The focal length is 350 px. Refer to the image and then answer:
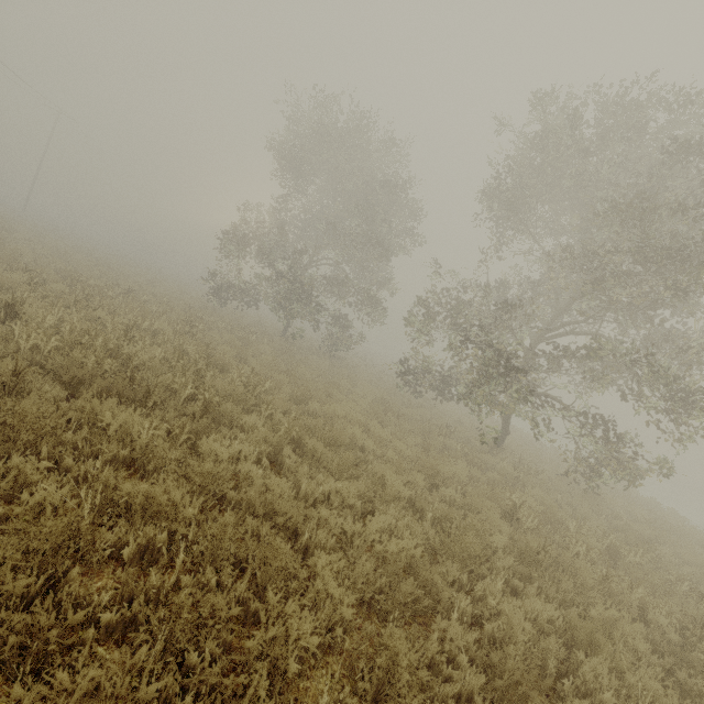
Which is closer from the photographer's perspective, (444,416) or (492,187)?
(492,187)

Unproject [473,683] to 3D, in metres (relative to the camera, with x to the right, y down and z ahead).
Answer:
(1.10, 2.99, 3.17)

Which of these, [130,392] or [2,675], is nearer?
[2,675]

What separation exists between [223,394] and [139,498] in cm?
407

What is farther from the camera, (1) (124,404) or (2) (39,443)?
(1) (124,404)

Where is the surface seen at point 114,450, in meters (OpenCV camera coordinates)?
(-2.90, 1.21, 4.31)

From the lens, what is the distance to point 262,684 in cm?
246

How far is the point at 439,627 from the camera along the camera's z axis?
3.72 meters

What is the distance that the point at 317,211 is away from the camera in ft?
74.7

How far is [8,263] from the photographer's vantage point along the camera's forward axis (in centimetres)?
1145

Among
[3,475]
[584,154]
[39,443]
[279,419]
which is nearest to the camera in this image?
[3,475]

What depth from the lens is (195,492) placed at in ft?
13.8

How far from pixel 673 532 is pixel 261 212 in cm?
2700

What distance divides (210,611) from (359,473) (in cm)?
457

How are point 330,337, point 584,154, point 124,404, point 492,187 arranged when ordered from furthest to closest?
1. point 330,337
2. point 492,187
3. point 584,154
4. point 124,404

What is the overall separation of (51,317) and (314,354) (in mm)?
14691

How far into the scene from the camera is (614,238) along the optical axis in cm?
961

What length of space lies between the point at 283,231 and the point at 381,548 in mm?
18235

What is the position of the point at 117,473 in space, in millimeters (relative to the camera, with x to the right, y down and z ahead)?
(-2545, 1317, 3814)

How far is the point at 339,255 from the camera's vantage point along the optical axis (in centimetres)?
1977

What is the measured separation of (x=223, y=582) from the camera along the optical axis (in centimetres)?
331

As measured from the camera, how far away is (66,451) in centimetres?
401
